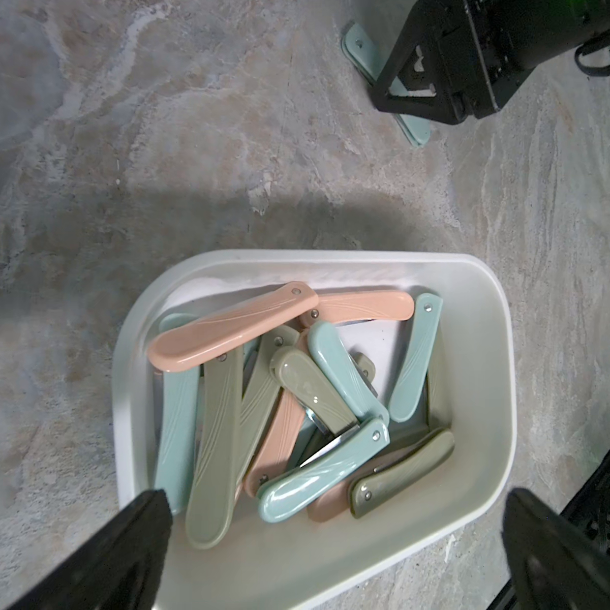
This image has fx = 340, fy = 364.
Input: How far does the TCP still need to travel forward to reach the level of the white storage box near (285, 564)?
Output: 1.8in.
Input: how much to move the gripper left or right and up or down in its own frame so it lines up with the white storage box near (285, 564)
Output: Left 1.0in, then down 4.3in.
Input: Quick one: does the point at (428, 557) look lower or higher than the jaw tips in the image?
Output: Lower.
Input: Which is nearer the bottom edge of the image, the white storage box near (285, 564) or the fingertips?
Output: The white storage box near (285, 564).
